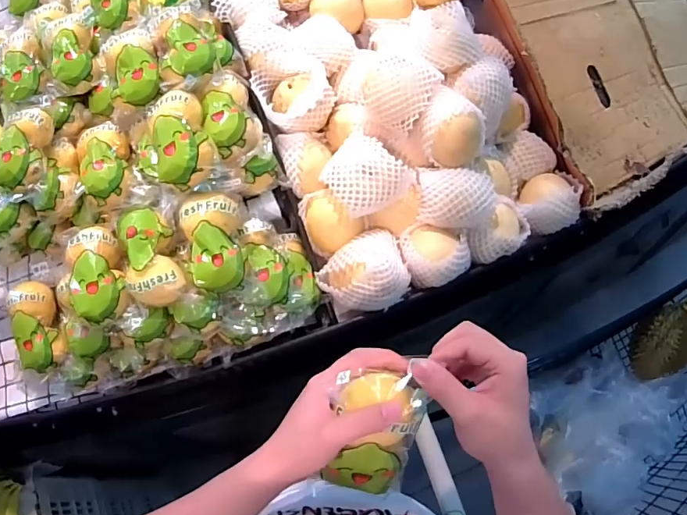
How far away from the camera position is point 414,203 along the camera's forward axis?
631mm

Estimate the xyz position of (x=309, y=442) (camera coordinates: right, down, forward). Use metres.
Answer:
(-0.021, 0.142, 0.351)

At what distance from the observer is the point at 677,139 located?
0.775 metres

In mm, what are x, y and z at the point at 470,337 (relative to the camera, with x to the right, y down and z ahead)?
(102, 64, 369)

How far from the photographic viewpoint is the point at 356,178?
23.76 inches

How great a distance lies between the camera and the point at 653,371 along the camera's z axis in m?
0.990

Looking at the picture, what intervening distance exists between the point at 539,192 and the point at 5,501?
1.100 metres

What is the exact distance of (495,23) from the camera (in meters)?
0.671

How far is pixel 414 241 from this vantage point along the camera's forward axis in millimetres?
622

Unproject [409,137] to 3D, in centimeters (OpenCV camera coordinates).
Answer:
(9.3, -15.9, 63.6)

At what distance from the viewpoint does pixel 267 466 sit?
358 mm

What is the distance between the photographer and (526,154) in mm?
665

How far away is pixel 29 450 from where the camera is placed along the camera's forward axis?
2.559ft
